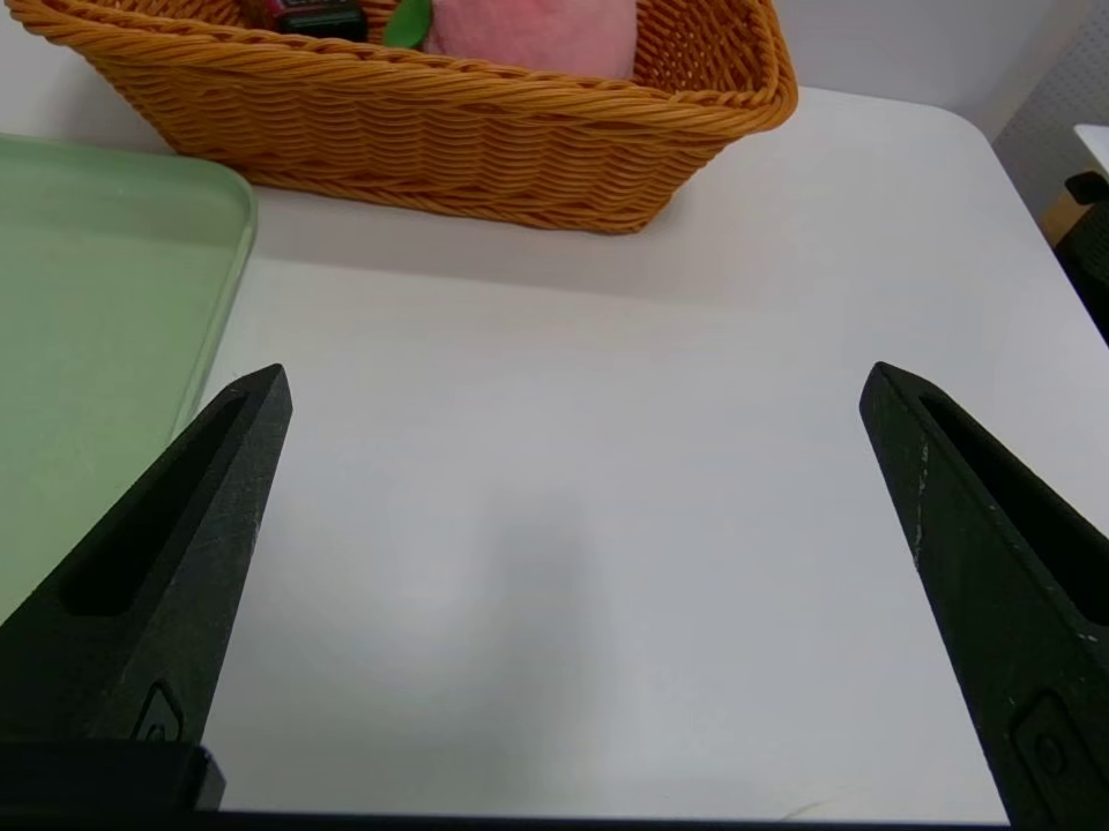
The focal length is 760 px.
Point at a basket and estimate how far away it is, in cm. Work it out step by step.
Pixel: (438, 134)
Edges: (142, 116), (788, 116)
Span in pixels = 788 - 142 = 646 px
Physical span ≈ 26.1 cm
Depth = focal length × physical span / span in pixels = 760 × 26.1 / 646 = 30.7 cm
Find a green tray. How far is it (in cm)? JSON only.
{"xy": [1, 272], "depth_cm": 29.7}
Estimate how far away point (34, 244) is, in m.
0.309
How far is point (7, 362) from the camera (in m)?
0.271
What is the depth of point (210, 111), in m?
0.302
